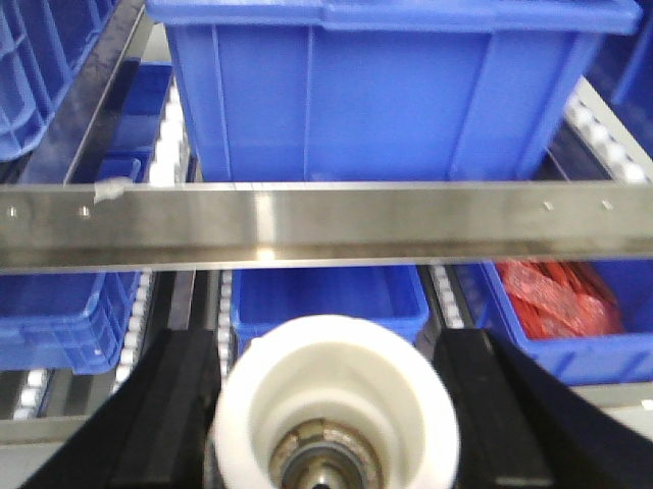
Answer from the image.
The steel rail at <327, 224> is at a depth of 46 centimeters.
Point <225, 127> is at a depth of 42 centimeters.
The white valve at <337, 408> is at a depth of 11 centimeters.
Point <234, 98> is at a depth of 40 centimeters.
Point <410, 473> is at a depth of 9 centimeters.
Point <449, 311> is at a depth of 99 centimeters.
